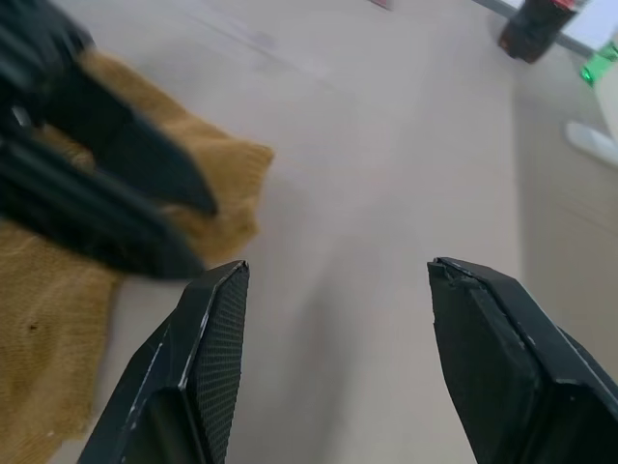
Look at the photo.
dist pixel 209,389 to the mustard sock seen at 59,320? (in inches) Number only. 3.7
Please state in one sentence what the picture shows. The picture shows black gripper fingers over a pale surface, with a mustard-brown fabric item on the left and a few small objects at the upper right.
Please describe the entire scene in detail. A mustard-brown piece of fabric lies on a pale, smooth surface at the left, with dark gripper-like fingers above it. Two black gripper fingers extend into view from the bottom. Near the upper right are a dark object, a small green object and a whitish object, all partly blurred.
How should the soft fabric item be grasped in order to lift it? Pinch a fold of it gently.
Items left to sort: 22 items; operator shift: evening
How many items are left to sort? 22 items
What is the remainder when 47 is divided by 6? 5
